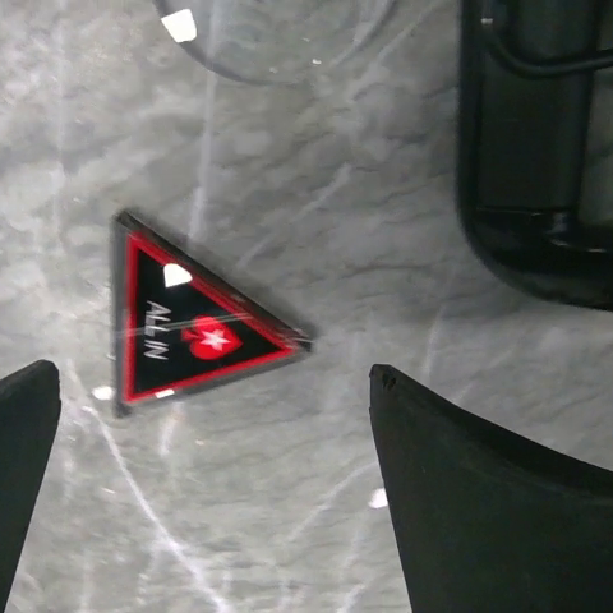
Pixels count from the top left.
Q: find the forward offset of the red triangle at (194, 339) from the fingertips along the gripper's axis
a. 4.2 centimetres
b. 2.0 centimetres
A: b
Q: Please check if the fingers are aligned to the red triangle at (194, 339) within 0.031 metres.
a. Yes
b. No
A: a
